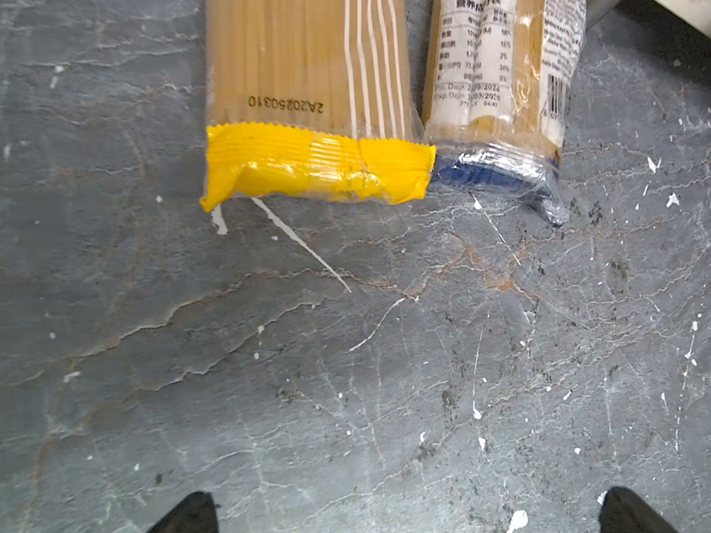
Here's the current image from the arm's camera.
The spot at pixel [385, 359] — depth, in centimetres? -> 18.8 cm
The spot at pixel [50, 145] — depth, in centimetres? -> 17.2 cm
The spot at pixel [331, 223] — depth, in centimetres? -> 19.2 cm
The spot at pixel [522, 320] — depth, in centimetres? -> 20.7 cm
